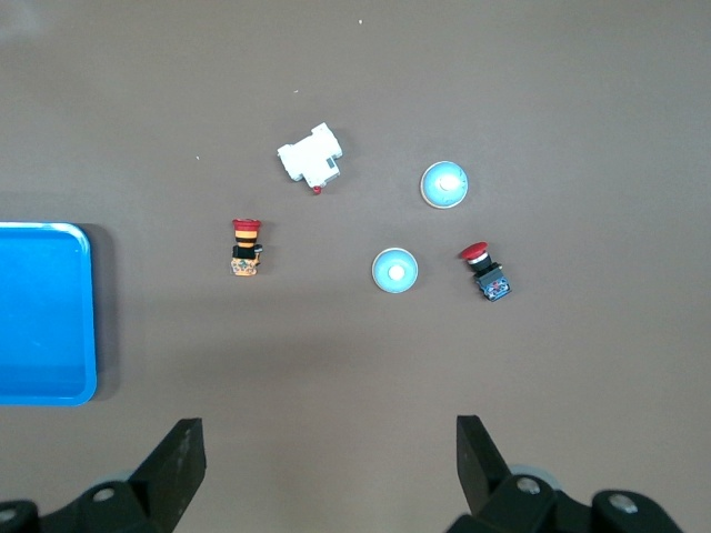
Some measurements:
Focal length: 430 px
Q1. Estimate how far pixel [567, 260] lies from pixel [468, 190] in the physical scene.
A1. 6.8 inches.

Q2. Estimate how far pixel [576, 204] lies from pixel [526, 56] in the physical scene.
A2. 8.5 inches.

Q3. Estimate how far pixel [414, 428] lies from pixel [540, 18] in the physical scene.
A3. 23.7 inches.

Q4. What's the range from the camera to pixel [567, 260]?
A4. 23.9 inches.

Q5. What distance is pixel [468, 190] from the camera at?
A5. 23.7 inches.

Q6. What is the distance between the camera and pixel [540, 18]?
A6. 22.7 inches.

Q7. Range to pixel [526, 56]?
A7. 22.9 inches.

